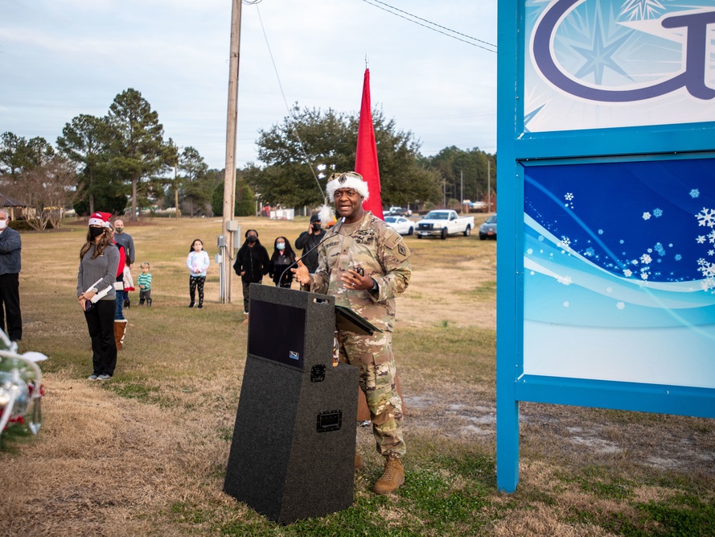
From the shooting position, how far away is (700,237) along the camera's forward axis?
12.5 ft

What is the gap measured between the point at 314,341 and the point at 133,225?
53.0 metres

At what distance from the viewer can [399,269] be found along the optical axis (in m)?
4.34

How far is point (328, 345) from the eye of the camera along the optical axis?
383cm

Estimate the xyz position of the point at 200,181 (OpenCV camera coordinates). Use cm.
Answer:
(-1713, -949, 7565)

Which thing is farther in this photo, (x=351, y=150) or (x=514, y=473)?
(x=351, y=150)

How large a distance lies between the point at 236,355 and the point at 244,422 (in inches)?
199

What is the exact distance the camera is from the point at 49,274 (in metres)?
22.5

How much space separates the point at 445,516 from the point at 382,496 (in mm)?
440

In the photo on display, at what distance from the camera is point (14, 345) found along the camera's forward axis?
2507mm

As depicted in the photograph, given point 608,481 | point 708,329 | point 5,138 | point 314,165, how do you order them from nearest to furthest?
point 708,329, point 608,481, point 314,165, point 5,138

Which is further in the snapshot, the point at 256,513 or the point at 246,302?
the point at 246,302

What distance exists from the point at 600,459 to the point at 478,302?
12684mm

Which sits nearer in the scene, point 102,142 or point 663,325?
point 663,325

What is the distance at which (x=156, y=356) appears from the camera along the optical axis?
8.86 m

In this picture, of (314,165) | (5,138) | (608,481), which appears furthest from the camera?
(5,138)

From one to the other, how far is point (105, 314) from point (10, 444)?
514 cm

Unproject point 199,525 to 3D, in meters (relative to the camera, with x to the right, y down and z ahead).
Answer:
(-0.88, 1.43, 3.85)

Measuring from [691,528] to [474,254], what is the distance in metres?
29.0

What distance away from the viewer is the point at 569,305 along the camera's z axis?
13.5 ft

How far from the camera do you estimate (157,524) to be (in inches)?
152

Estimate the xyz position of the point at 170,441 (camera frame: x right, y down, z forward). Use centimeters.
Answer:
(-144, 133, 534)

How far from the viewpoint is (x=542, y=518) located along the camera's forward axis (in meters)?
3.96
